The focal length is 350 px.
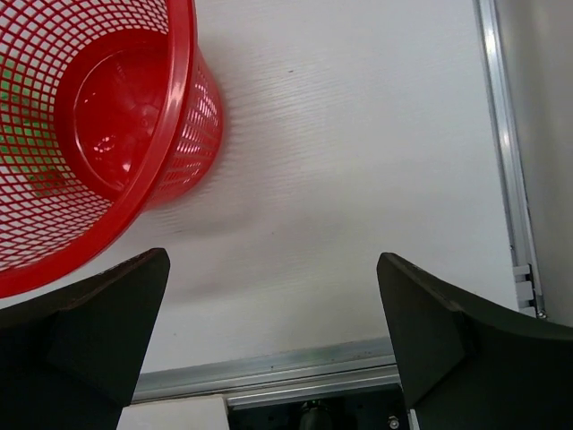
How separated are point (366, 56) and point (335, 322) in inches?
11.07

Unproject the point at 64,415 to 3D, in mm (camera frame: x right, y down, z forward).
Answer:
(-53, 47, 83)

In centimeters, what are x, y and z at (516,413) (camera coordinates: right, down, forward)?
(4.2, 3.5, 6.3)

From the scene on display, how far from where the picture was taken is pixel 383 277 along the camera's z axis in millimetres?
140

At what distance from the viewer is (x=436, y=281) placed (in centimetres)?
10.6

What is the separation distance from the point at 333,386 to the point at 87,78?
0.426m

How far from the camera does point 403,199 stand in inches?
14.45

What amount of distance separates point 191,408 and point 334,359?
17.4 cm

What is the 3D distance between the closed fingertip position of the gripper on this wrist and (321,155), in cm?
23.9

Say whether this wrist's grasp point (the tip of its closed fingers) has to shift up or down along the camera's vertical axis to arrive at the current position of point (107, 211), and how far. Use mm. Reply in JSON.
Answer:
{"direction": "up", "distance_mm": 21}

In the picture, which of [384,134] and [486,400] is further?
[384,134]

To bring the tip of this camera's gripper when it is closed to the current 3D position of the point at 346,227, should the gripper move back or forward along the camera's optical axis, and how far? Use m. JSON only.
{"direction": "forward", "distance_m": 0.224}

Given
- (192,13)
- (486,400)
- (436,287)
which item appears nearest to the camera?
(486,400)

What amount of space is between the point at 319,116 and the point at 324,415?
298 millimetres

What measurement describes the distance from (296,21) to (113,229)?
0.966 ft

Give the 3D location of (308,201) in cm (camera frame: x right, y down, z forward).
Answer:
(2.3, -2.0, 37.4)

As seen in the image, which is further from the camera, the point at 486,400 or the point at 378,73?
the point at 378,73

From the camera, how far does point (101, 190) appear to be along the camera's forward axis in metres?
0.378

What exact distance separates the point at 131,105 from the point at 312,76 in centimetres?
19.5

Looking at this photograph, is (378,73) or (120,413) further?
(378,73)

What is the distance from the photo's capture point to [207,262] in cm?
38.8

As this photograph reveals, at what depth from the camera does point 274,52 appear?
0.361 meters

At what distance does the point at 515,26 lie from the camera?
35.5 centimetres

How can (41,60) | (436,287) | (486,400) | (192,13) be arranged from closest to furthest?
1. (486,400)
2. (436,287)
3. (192,13)
4. (41,60)

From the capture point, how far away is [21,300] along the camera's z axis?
1.335 ft

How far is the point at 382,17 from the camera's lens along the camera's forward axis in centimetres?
35.1

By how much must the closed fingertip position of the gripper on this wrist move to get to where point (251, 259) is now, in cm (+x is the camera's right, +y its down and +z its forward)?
(-3.3, 2.6, 23.5)
